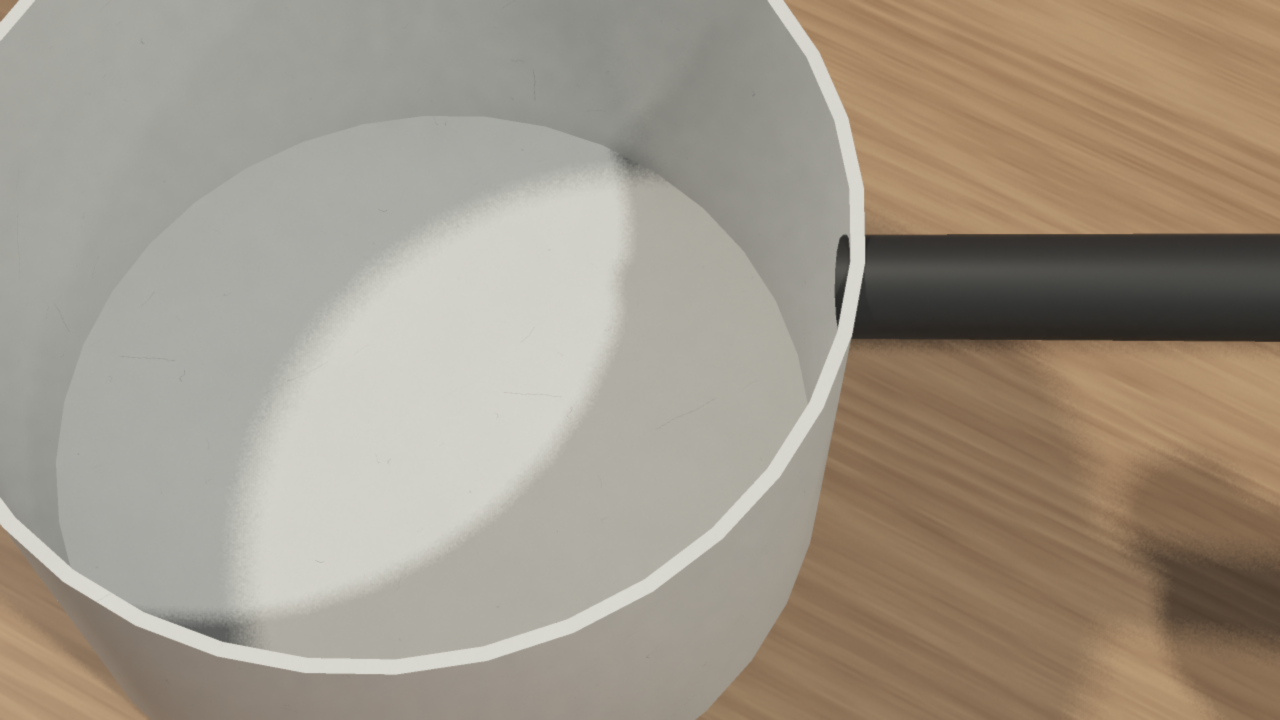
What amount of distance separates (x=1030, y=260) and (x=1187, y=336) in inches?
1.38

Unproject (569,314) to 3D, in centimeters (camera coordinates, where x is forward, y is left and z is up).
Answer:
(62.6, 1.8, 1.2)

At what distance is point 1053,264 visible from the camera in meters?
0.50

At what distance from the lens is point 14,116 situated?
21.67 inches

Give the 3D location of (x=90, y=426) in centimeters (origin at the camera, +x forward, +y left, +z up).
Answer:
(61.4, 13.8, -1.7)

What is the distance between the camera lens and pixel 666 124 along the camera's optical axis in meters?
0.62

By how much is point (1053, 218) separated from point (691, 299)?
98 millimetres

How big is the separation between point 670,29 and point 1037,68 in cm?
12.8

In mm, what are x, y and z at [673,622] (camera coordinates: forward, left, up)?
(502, -7, -54)

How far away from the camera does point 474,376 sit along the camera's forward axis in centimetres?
61.9

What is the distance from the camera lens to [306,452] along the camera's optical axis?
0.61 m

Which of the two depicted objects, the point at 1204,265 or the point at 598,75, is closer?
the point at 1204,265

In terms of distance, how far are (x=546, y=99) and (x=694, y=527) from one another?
0.12 m

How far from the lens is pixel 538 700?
50.2 cm

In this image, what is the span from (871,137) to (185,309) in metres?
0.19

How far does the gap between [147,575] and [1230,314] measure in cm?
26.8

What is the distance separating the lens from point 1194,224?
64.0 cm

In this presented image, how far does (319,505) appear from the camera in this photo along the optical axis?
1.981 feet

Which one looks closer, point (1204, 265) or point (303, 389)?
point (1204, 265)

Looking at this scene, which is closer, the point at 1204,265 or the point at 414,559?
the point at 1204,265

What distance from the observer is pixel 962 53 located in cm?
66.4
